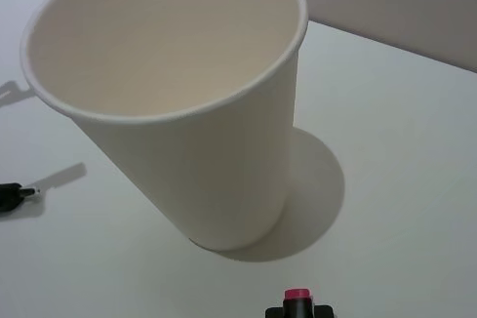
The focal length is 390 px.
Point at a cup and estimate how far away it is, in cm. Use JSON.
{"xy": [171, 65], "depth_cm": 16.5}
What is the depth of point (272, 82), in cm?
10.7
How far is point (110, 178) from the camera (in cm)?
22.8
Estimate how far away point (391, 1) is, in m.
0.253
